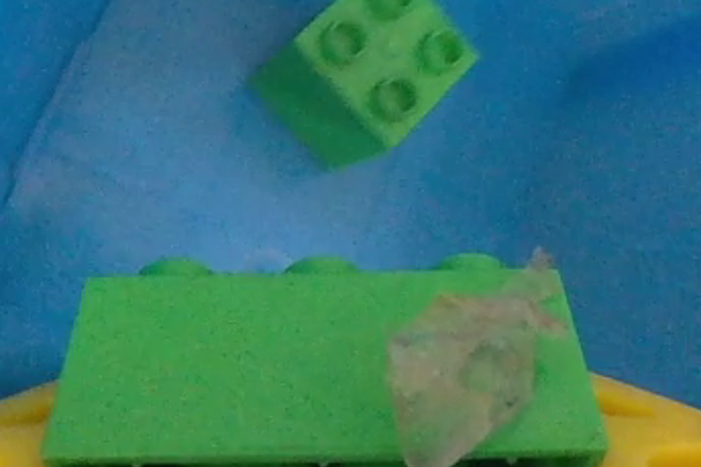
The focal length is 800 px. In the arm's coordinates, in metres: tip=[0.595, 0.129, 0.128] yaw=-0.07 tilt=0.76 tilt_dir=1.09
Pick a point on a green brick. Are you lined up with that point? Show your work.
Green brick: pixel (318, 408)
Where the gripper would land if it went straight down: (321, 416)
Offset right in the image: about -0.009 m
Offset up in the image: about 0.003 m
Image right, in the arm's axes = (cos(yaw), sin(yaw)) = (cos(-0.07), sin(-0.07)) = (0.998, -0.070)
Image up, in the arm's axes = (-sin(yaw), cos(yaw)) = (0.070, 0.998)
Move = offset right * image right + offset up * image up = -0.009 * (0.998, -0.070) + 0.003 * (0.070, 0.998) = (-0.009, 0.004) m
New position = tip + move = (0.595, 0.129) + (-0.009, 0.004) = (0.586, 0.133) m
Length of the move = sqrt((-0.009)^2 + 0.004^2) = 0.010 m
Lined up (within 0.02 m)? 0.010 < 0.02, so yes
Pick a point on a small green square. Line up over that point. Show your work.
Small green square: pixel (365, 58)
Where the gripper would land if it went straight down: (321, 416)
Offset right in the image: about 0.033 m
Offset up in the image: about 0.064 m
Image right, in the arm's axes = (cos(yaw), sin(yaw)) = (cos(-0.07), sin(-0.07)) = (0.998, -0.070)
Image up, in the arm's axes = (-sin(yaw), cos(yaw)) = (0.070, 0.998)
Move = offset right * image right + offset up * image up = 0.033 * (0.998, -0.070) + 0.064 * (0.070, 0.998) = (0.037, 0.062) m
New position = tip + move = (0.595, 0.129) + (0.037, 0.062) = (0.632, 0.191) m
Length of the move = sqrt(0.037^2 + 0.062^2) = 0.072 m
Lined up before moving (within 0.02 m)? 0.072 >= 0.02, so no
